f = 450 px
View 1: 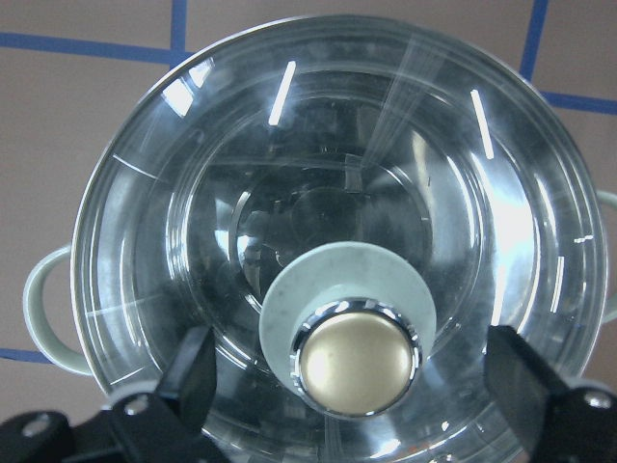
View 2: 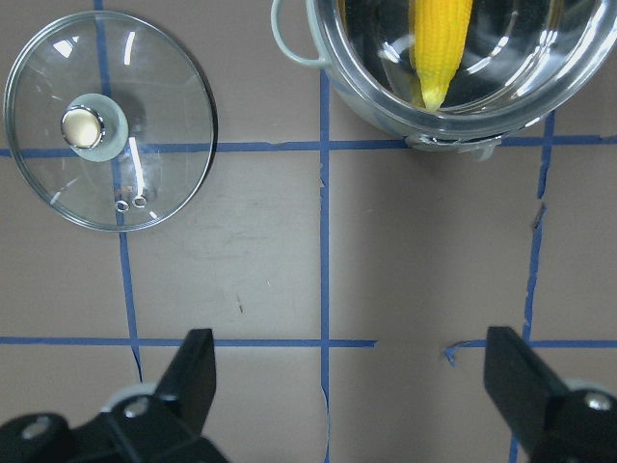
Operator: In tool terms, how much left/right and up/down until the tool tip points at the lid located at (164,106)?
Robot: Left by 18.7 cm, up by 10.2 cm.
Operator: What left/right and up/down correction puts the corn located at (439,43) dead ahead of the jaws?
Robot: Right by 8.7 cm, up by 14.7 cm.
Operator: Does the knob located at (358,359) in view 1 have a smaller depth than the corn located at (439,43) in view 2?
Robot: Yes.
